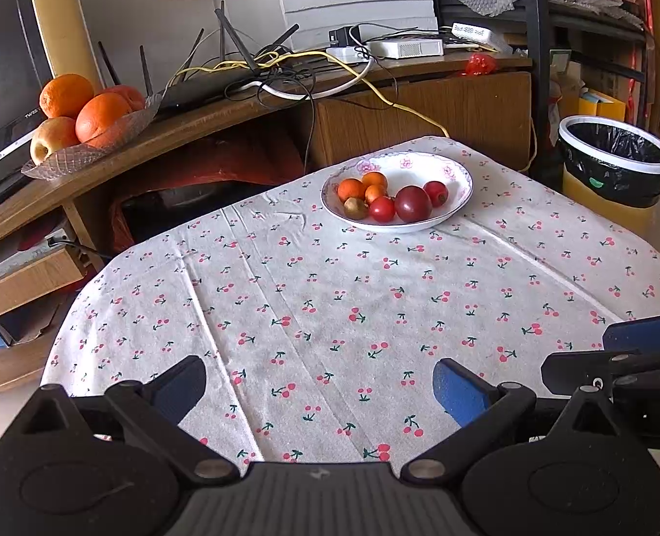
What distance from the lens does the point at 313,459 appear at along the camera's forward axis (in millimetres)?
217

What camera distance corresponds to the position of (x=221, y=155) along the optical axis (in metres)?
0.562

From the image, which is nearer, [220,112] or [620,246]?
[620,246]

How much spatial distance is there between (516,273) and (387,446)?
20.8cm

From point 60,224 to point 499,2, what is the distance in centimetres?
90.2

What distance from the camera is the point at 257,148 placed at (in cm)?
62.7

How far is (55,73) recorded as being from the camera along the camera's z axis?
0.453 meters

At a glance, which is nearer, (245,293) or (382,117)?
(245,293)

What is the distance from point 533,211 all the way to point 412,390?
0.899 ft

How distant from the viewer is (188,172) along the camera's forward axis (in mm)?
540

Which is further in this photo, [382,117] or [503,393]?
[382,117]

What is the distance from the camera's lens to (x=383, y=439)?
22.1cm

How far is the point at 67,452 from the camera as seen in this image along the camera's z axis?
5.2 centimetres

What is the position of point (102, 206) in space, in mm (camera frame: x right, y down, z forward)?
(-373, -103, 506)

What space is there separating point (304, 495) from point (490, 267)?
0.327m

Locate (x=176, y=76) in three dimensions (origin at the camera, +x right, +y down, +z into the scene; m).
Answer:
(-0.305, -0.389, 0.611)

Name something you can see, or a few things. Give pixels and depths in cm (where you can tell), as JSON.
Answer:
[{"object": "white plate", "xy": [456, 199]}, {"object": "small fruits", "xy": [383, 209], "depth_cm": 39.6}]

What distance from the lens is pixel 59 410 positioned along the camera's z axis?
6.5cm
